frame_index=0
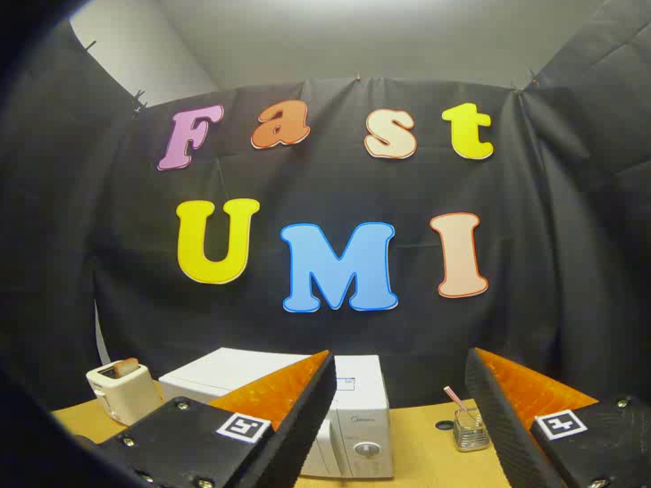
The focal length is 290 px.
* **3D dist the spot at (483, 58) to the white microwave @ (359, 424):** 2.6m
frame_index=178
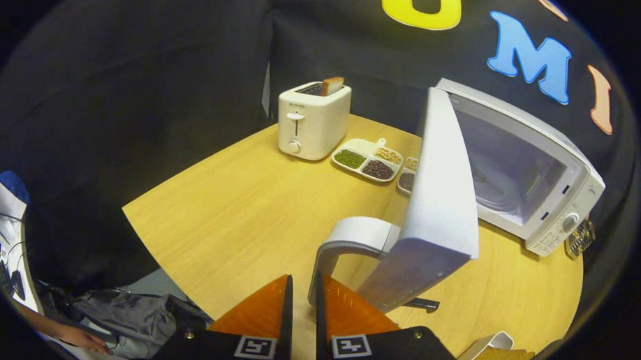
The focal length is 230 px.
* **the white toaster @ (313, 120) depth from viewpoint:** 0.5m
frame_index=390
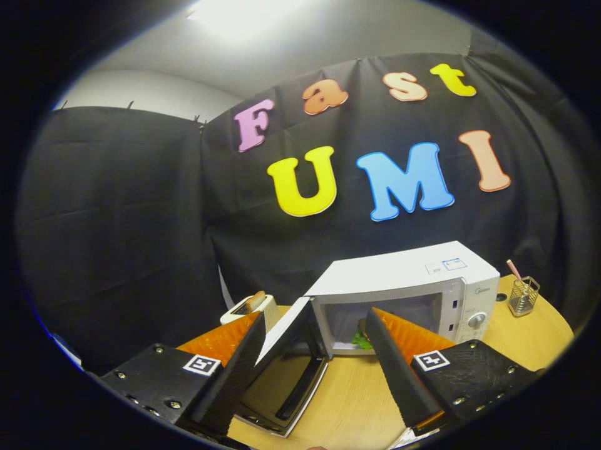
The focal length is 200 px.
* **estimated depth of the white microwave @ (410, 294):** 0.3m
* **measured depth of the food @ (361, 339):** 0.4m
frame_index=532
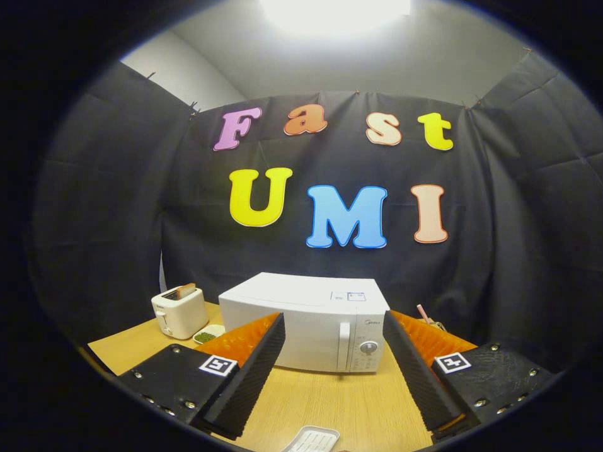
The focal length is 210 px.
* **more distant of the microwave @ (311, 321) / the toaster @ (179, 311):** the toaster
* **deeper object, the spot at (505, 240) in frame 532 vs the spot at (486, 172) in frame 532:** the spot at (486, 172) in frame 532
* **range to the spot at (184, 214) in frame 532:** 1.0m
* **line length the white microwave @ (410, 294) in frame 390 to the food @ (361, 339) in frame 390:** 0.2m
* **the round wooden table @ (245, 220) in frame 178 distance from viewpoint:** 0.4m
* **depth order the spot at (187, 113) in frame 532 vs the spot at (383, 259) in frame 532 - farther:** the spot at (187, 113) in frame 532
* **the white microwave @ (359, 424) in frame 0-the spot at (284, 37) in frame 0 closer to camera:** the white microwave @ (359, 424) in frame 0
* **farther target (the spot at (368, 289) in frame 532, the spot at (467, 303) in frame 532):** the spot at (467, 303) in frame 532
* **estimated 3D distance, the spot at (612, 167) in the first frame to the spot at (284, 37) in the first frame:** 2.4m
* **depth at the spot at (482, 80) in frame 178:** 0.6m
